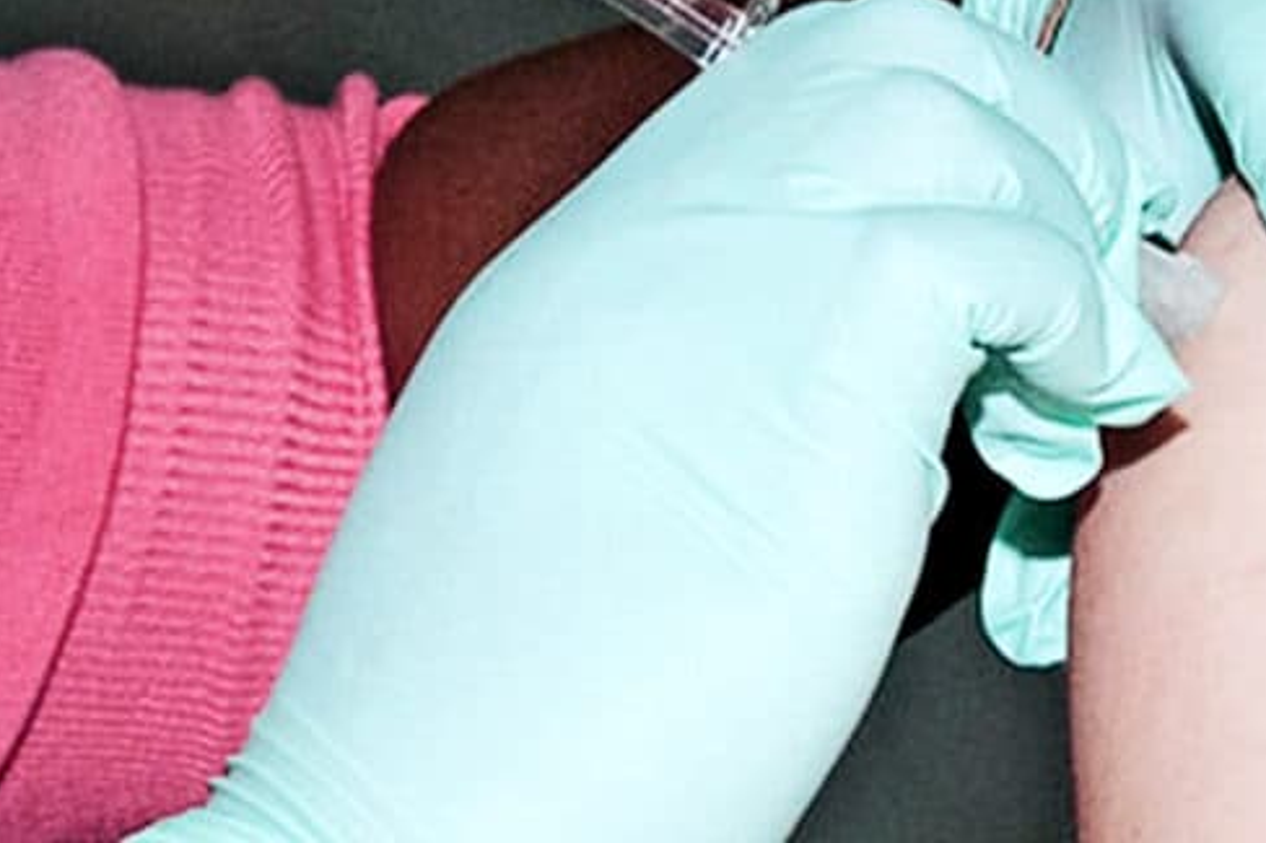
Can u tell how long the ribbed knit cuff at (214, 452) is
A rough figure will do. Maybe 119 millimetres.
